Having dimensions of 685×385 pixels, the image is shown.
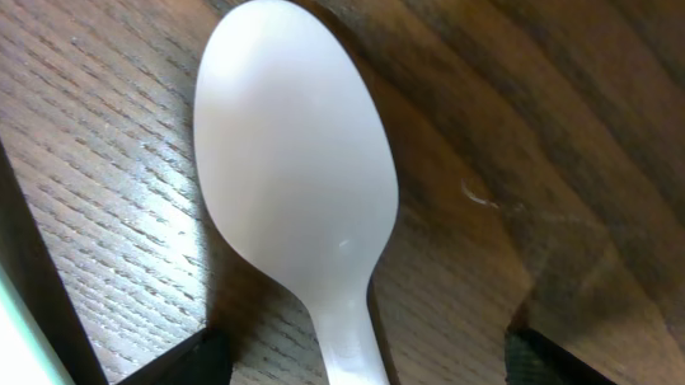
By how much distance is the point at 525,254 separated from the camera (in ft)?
0.276

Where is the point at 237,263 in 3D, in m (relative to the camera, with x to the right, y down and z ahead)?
(-0.022, 0.015, 0.087)

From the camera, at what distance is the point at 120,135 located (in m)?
0.078

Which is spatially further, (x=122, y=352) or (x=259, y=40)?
(x=122, y=352)

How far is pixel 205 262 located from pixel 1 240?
4.1 centimetres

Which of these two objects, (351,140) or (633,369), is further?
(633,369)

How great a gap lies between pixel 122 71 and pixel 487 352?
0.095 meters

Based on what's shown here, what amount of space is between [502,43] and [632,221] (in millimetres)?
46

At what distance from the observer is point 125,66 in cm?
7.3

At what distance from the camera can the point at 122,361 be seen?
0.099 metres

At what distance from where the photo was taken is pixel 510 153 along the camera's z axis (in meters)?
0.076

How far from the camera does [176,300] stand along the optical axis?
0.092 m

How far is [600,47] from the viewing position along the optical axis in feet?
0.223

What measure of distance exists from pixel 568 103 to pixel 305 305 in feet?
0.215

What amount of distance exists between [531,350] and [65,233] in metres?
0.097

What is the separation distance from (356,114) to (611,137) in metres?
0.048

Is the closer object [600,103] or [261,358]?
[600,103]

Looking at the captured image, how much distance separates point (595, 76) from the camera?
0.229 ft

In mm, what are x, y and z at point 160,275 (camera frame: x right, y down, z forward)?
(-39, 18, 89)

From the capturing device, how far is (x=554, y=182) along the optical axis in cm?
7.8

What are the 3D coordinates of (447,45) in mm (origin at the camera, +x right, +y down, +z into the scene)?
(18, -25, 69)
